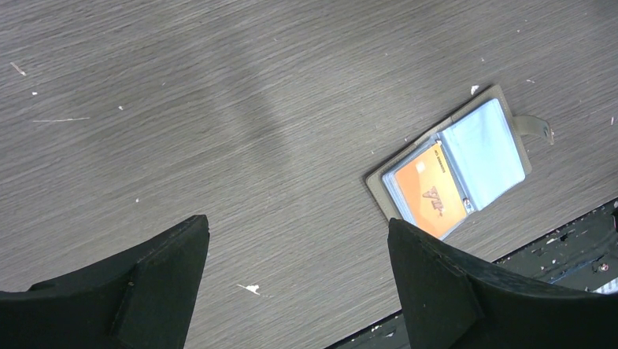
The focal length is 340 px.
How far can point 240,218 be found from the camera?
0.295 meters

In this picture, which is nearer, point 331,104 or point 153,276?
point 153,276

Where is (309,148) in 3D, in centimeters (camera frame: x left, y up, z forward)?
(0.0, 2.2, 29.7)

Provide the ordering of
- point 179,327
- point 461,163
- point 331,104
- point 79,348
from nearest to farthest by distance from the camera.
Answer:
point 79,348 < point 179,327 < point 331,104 < point 461,163

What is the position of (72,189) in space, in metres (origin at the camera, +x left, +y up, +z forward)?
(0.182, -0.012, 0.256)

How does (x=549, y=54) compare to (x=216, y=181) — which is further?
(x=549, y=54)

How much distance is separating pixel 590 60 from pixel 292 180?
1.085ft

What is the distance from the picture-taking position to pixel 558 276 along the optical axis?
1.341ft

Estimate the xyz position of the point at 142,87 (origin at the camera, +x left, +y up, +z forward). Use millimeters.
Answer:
(125, 65, 254)

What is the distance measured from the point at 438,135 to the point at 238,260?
21.8 cm

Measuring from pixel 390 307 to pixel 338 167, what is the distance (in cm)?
16.7

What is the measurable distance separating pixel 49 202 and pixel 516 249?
0.459 metres

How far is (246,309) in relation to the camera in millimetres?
315

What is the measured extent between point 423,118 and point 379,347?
246 millimetres

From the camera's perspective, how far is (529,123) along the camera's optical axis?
331 millimetres

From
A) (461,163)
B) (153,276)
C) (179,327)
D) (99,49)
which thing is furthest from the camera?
(461,163)

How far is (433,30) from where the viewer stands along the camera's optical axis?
0.303m

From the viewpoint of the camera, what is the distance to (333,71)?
0.945 feet

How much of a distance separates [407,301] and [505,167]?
10.81 inches

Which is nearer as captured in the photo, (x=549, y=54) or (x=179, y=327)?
(x=179, y=327)

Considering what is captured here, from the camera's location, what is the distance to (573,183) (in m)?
0.384

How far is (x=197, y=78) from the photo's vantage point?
0.262 m

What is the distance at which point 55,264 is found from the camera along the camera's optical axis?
26.4 centimetres
